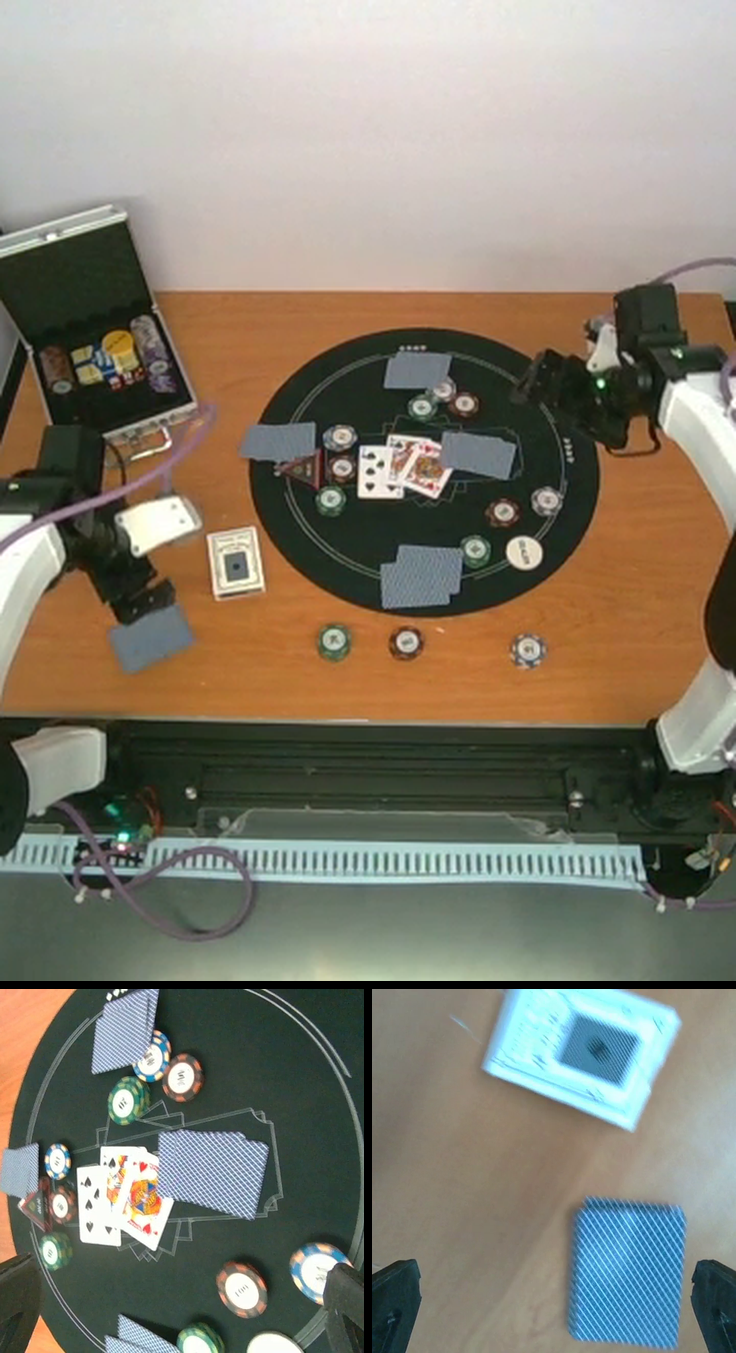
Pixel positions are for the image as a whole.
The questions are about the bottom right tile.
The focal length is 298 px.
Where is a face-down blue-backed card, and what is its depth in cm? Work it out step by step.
Pixel: (627, 1271)
Edges: (570, 1268), (682, 1277)
Span in pixels = √((682 - 570)² + (1277 - 1268)²) = 112 px
Physical span ≈ 6.9 cm
Distance from the camera = focal length · physical span / span in pixels = 298 · 6.9 / 112 = 18.4 cm
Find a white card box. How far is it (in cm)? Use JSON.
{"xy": [580, 1053], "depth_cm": 16.0}
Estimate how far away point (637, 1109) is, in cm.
16.2
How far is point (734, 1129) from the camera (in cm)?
17.6
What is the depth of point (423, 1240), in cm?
20.5
